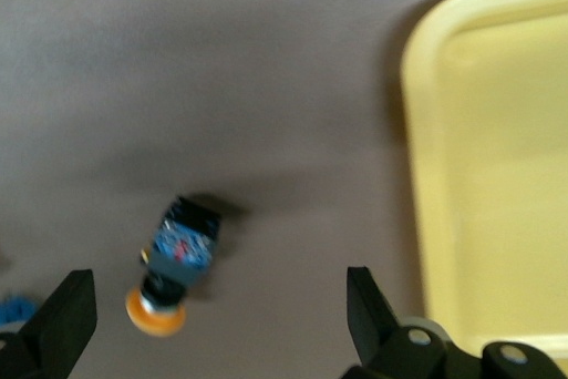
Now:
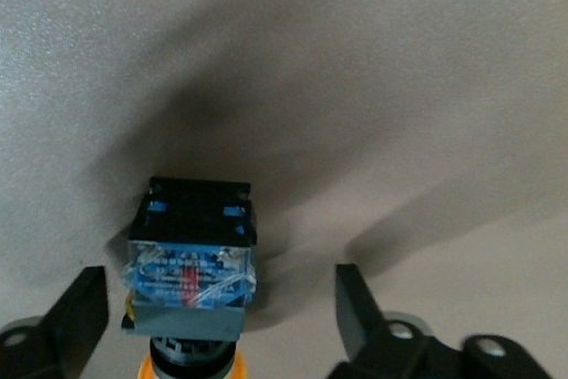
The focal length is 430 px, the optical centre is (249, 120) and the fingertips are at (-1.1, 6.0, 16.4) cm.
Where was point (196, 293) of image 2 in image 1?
[181, 255]
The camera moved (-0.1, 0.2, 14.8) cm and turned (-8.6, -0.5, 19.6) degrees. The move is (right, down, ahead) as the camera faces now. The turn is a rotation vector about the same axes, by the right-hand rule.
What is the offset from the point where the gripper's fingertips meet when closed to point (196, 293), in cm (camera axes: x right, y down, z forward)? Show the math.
Same point in image 1: (181, 255)
Lens distortion: small
Corrected for the turn = (181, 255) rotated by (8.6, 0.5, -19.6) degrees = (224, 201)
Parallax in y = 201 − 293 = -92 px
Pixels from centre = 201 − 120 = 81 px
Depth = (focal length × move down − pixels from centre × move ahead) / parallax = (430 × 0.2 − 81 × 14.8) / (-92) = (86 − 1198.8) / (-92) = -1112.8 / (-92) = 12.1 cm
Right of the camera = (x − centre x) × depth / focal length = (196 − 249) × 12.1 / 430 = -1.5 cm
Down from the camera = (y − centre y) × depth / focal length = (293 − 120) × 12.1 / 430 = 4.9 cm
From the fingertips = (right, down, depth) − fingertips = (-1.5, 4.9, 12.1) − (-1.1, 6.0, 16.4) = (-0.4, -1.1, -4.3) cm
Would the fingertips close on that exact spot? maybe
